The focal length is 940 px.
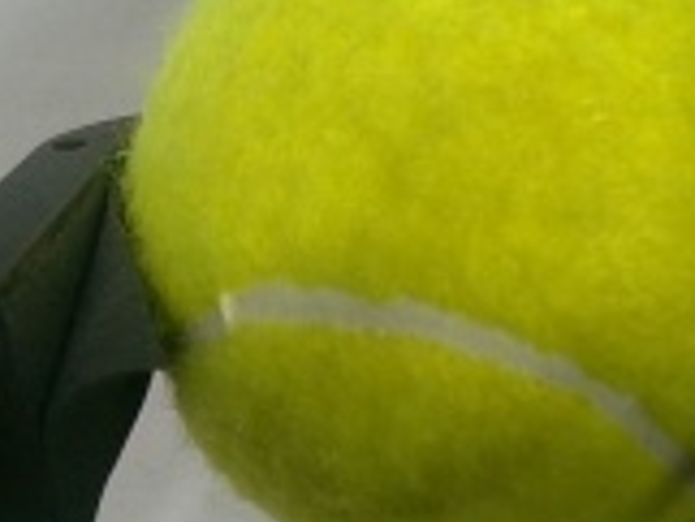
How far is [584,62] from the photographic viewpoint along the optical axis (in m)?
0.067

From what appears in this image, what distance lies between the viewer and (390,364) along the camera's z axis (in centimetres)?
7.2

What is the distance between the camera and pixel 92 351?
8.5 cm

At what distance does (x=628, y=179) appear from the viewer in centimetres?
6.8

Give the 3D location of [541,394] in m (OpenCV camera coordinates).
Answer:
(0.016, 0.011, 0.075)

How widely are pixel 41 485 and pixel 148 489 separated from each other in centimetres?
10.6

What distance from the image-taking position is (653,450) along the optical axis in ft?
0.255

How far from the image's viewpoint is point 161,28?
166mm

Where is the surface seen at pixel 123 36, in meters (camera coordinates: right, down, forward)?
(-0.038, -0.039, 0.165)

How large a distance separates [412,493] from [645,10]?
0.042 m

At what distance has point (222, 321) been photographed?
0.078 m

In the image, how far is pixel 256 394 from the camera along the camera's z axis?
78 millimetres

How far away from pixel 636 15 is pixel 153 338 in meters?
0.049

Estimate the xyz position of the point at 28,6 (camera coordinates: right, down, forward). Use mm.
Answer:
(-54, -43, 163)

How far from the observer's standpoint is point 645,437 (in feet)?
0.253

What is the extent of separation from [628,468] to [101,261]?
5.3cm
